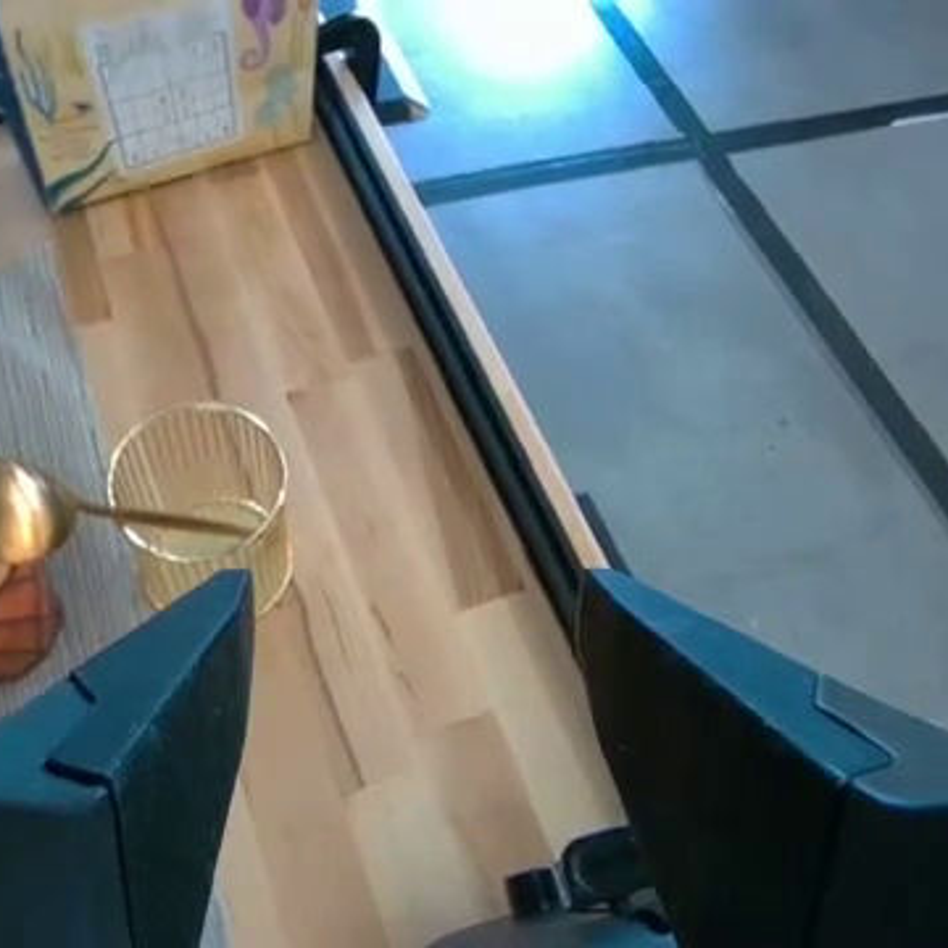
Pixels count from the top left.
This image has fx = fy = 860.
- What advance is still needed to bring the fingertips level with the gold spoon at (35,509)? Round it.
- 8 in
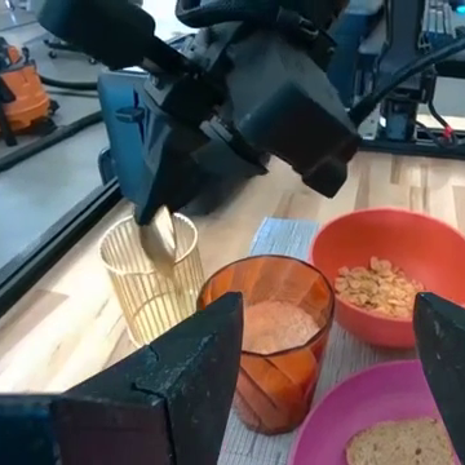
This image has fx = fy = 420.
- What advance is still needed to bring the fingertips level with the gold spoon at (162,234)? Round it.
- 6 in
